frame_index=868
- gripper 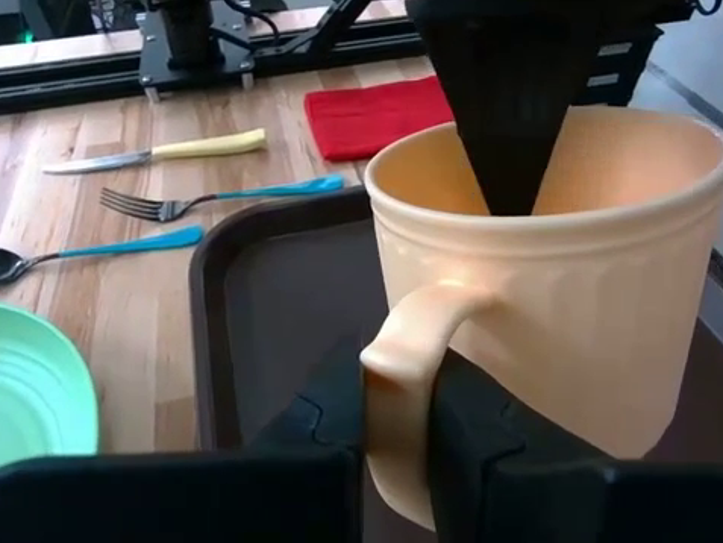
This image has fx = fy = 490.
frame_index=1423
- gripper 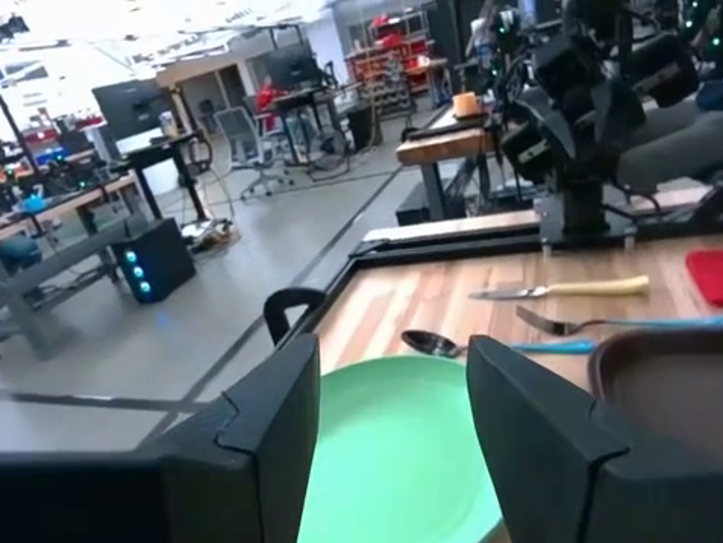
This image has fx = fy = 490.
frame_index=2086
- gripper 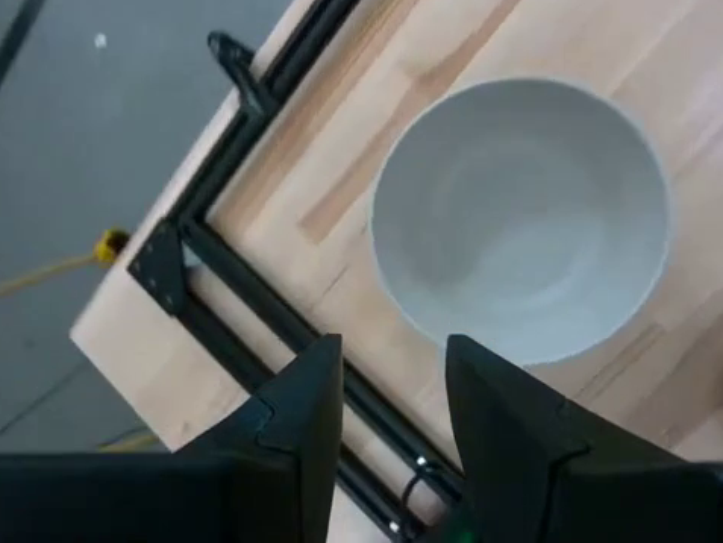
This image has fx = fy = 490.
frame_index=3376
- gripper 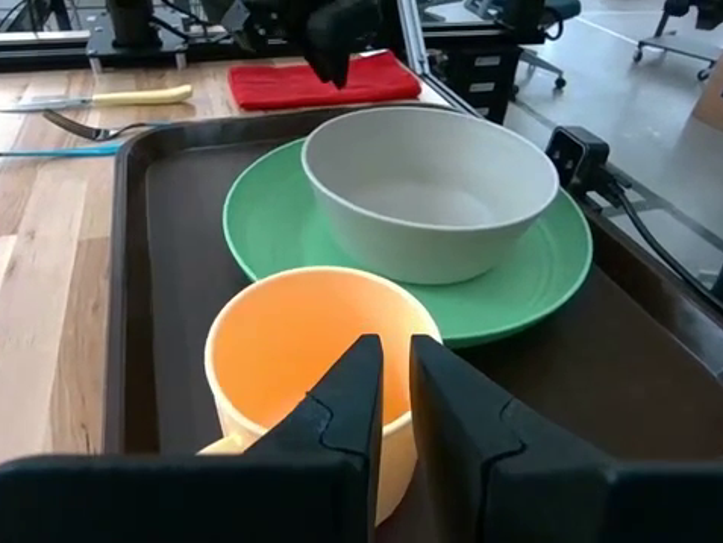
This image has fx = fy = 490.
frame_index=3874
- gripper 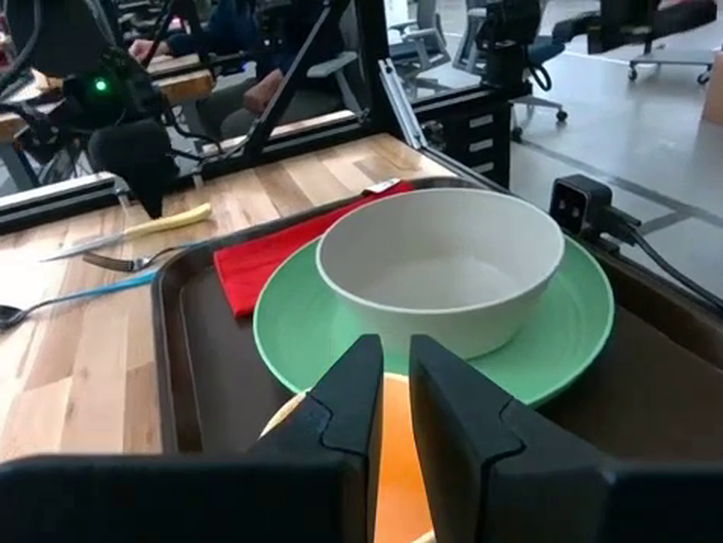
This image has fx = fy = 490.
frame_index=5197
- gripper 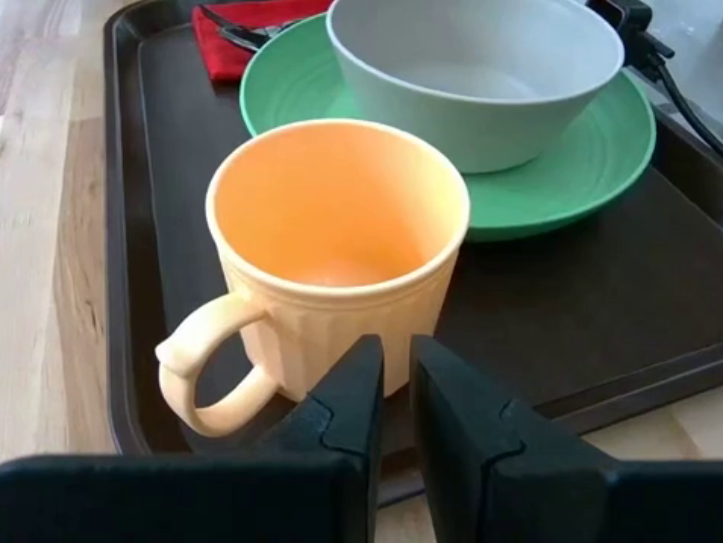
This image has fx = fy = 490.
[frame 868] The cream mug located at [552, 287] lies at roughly 99 mm from the camera.
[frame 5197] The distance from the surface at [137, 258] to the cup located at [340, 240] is 109 mm.
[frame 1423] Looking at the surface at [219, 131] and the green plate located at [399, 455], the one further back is the surface at [219, 131].
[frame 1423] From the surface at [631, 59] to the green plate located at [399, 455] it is 437 mm.
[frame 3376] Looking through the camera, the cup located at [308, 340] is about 224 mm away.
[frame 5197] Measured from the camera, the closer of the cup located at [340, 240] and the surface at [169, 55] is the cup located at [340, 240].
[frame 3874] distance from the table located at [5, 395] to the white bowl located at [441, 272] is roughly 376 mm
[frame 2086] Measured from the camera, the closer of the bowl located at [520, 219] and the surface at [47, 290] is the bowl located at [520, 219].
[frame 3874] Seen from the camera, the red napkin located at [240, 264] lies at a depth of 496 mm.
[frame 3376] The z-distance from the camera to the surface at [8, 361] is 281 mm.
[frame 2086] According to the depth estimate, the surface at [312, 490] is 75 mm from the camera.
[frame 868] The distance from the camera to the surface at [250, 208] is 395 mm.
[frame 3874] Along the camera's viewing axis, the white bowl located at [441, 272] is 425 mm out.
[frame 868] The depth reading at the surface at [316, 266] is 381 mm.
